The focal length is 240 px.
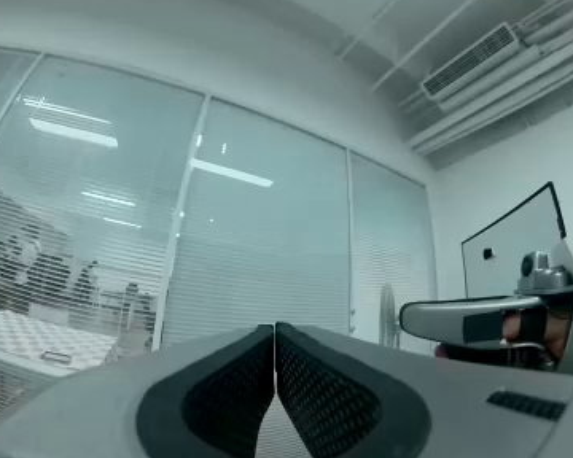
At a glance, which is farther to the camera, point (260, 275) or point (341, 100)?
point (341, 100)

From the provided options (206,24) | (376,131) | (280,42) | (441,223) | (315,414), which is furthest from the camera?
(441,223)

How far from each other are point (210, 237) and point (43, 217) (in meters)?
0.794

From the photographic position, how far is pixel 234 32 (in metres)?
1.464

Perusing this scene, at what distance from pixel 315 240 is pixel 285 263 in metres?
0.248

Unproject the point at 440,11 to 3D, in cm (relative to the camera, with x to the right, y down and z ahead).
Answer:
(130.3, -171.9, 133.1)

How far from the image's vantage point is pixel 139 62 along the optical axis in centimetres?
107.2

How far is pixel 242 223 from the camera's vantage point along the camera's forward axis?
1245mm

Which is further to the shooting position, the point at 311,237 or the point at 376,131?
the point at 376,131

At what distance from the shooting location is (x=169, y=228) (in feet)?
3.459

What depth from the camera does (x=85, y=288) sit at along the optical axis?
0.826 meters

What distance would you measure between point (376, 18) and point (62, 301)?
2731 millimetres

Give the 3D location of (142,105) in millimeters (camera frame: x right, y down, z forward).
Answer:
(-779, -664, 1068)

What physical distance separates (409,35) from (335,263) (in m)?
2.066

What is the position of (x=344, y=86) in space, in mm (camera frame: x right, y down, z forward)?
(545, -1275, 1934)

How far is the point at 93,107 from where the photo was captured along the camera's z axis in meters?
0.927

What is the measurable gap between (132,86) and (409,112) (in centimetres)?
256.6

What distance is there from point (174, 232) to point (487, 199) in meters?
2.545

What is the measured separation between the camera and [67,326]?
0.757 metres

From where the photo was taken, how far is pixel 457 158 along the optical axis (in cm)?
218.3

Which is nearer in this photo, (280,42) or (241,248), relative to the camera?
(241,248)

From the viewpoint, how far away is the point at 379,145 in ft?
6.475

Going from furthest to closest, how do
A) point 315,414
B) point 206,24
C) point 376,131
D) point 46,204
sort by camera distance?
point 376,131 > point 206,24 > point 46,204 > point 315,414
